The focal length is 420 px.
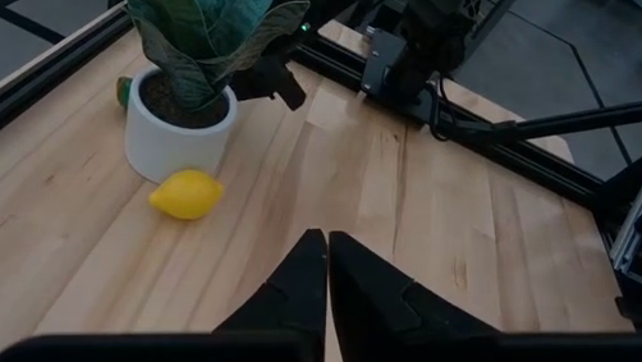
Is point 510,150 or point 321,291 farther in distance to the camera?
point 510,150

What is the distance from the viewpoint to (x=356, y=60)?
0.65 m

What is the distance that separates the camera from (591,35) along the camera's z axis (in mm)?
4737

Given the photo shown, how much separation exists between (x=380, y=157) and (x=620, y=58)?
207.87 inches

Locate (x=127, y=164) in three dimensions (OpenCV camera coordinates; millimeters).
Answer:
(-183, -16, 377)

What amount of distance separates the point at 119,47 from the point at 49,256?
0.921 feet

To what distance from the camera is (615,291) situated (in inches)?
22.59

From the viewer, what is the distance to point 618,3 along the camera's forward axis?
5.64 metres

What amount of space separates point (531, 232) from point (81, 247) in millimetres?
545

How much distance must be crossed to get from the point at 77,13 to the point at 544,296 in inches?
81.40

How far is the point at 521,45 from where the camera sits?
3760 millimetres

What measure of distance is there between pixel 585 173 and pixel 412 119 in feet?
1.05

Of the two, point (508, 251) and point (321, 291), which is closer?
point (321, 291)

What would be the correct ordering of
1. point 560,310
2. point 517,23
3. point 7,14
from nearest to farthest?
1. point 560,310
2. point 7,14
3. point 517,23

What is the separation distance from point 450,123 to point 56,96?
518 mm

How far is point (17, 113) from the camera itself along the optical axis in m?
0.36

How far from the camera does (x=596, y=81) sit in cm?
383.8

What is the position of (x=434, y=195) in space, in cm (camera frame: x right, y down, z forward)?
(14.4, 1.8, 54.3)

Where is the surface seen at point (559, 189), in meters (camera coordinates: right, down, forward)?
(0.371, 0.014, 0.674)

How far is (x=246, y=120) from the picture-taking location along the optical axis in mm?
486

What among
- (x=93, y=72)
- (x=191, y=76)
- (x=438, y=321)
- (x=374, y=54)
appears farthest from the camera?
(x=374, y=54)

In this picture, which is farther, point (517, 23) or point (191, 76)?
point (517, 23)

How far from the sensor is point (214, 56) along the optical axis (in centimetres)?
28.9
